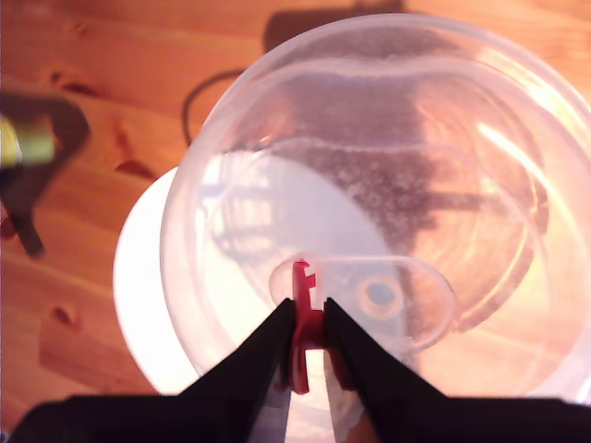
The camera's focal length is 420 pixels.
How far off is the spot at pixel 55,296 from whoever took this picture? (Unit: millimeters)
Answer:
About 343 millimeters.
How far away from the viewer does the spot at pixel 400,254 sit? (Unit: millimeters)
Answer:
It's 239 millimeters away.
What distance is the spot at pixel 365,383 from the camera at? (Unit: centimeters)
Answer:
Its depth is about 8.2 centimeters.
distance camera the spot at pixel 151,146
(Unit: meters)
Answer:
0.295 meters from the camera.
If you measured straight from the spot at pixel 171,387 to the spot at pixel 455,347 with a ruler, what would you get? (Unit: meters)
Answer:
0.200 meters or so.
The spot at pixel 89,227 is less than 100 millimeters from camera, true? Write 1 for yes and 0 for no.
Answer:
0
